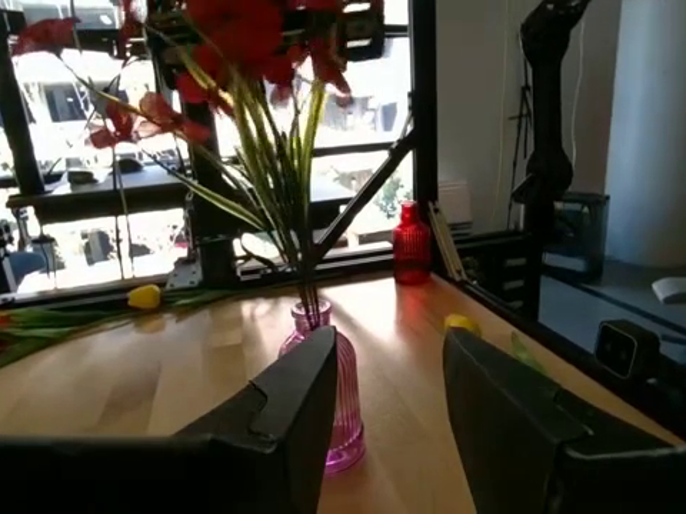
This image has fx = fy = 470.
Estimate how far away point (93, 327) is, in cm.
67.3
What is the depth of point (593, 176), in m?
3.511
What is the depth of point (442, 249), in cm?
78.0
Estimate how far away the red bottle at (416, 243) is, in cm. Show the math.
Real size ≈ 6.1 cm
Opposite edges: (393, 243), (430, 243)
Size in the image = 430 − 393 = 37 px
Distance = focal length × real size ÷ size in the image = 470 × 6.1 ÷ 37 = 77.5 cm
